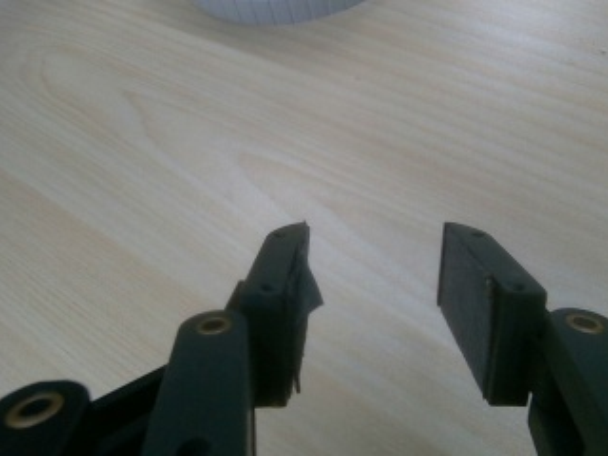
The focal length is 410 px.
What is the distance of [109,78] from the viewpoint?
0.788ft

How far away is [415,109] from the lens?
188mm

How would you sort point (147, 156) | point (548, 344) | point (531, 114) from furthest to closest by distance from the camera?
point (147, 156) > point (531, 114) > point (548, 344)

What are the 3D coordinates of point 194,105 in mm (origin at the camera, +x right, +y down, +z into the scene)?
(-56, -63, 218)

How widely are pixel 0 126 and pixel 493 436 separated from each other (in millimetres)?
284

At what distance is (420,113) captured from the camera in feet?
0.61

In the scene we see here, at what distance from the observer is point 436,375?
0.461 feet

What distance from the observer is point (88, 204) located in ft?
0.68

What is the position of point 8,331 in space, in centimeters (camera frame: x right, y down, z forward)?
(-12.7, 4.5, 18.7)

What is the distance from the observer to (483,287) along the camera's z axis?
0.08 meters

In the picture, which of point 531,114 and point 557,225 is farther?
point 531,114

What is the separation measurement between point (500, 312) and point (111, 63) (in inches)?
9.93

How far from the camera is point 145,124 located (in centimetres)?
22.0

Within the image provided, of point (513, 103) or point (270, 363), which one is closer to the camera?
point (270, 363)

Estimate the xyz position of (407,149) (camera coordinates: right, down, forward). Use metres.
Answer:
(0.046, -0.035, 0.180)

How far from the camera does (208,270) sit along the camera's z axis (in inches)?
7.00

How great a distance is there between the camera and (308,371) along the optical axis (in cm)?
15.1

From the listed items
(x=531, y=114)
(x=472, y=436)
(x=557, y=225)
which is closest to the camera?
(x=472, y=436)

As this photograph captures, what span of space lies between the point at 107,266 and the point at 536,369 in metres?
0.17

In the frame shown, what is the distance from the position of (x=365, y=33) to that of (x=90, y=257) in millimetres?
174

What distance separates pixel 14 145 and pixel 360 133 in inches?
7.36

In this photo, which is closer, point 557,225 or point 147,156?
point 557,225

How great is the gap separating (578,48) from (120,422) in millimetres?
224
